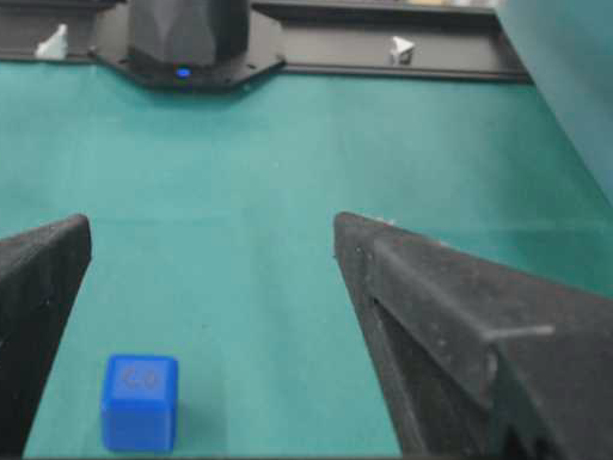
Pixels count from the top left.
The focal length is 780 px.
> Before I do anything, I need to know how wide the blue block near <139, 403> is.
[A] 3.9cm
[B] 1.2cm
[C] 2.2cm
[A] 3.9cm
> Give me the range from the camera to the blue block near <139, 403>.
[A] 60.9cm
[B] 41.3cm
[B] 41.3cm
